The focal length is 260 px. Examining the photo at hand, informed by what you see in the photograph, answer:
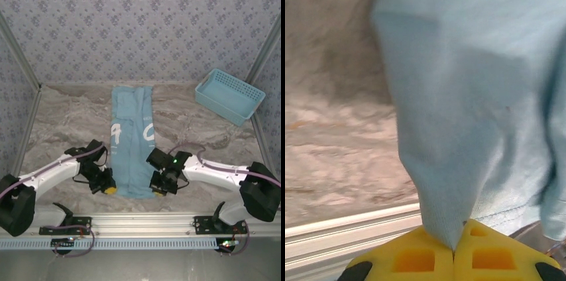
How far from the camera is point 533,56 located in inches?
4.42

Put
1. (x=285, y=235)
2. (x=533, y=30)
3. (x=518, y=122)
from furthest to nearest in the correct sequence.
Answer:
1. (x=285, y=235)
2. (x=518, y=122)
3. (x=533, y=30)

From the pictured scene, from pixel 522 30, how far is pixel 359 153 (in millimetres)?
90

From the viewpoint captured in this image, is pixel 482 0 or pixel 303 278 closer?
pixel 482 0

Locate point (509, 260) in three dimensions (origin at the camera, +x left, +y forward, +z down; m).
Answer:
(-0.022, 0.066, 0.031)

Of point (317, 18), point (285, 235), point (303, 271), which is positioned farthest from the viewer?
point (303, 271)

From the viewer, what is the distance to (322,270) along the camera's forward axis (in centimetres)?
21.2

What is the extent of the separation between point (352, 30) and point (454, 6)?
3.4 centimetres

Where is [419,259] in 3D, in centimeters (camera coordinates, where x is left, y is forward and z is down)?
(0.2, 7.2, 3.3)

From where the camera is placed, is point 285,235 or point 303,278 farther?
point 303,278

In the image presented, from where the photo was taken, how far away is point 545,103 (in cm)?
13.3

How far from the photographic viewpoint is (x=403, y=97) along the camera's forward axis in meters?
0.087

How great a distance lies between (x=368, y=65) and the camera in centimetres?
9.4

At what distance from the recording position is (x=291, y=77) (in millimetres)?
87

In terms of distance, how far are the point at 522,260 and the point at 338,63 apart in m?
0.081

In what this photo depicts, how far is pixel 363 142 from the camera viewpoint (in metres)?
0.122

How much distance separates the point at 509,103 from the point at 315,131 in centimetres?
8.7

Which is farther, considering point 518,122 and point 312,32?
point 518,122

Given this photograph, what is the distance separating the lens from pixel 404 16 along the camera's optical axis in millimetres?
81

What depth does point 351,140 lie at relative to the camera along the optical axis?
0.118m

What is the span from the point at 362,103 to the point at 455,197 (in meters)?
0.054

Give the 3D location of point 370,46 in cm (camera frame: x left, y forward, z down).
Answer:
(1.8, 8.8, -3.2)

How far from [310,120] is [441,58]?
5.5cm
